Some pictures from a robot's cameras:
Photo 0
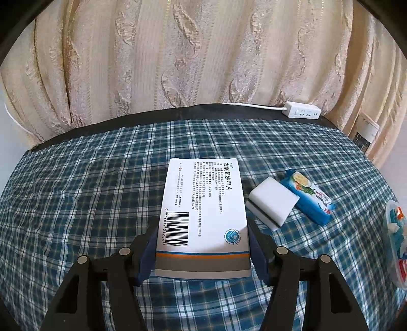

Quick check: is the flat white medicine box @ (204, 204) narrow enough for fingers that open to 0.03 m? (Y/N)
N
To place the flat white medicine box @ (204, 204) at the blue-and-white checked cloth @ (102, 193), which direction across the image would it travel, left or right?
Left
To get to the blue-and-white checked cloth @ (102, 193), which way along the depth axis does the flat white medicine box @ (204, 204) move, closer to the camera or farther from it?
Farther
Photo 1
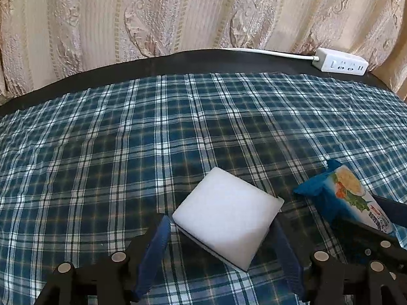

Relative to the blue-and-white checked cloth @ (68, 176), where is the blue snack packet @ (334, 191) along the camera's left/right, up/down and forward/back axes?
Right: 0.222 m; down: 0.009 m; back: 0.010 m
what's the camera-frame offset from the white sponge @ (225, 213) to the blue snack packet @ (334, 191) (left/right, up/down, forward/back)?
Right: 0.082 m; up: 0.007 m; forward: 0.023 m
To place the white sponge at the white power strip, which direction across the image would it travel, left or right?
Right
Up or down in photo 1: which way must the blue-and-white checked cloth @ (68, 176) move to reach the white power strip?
Up
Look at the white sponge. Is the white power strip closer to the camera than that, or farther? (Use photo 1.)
Farther
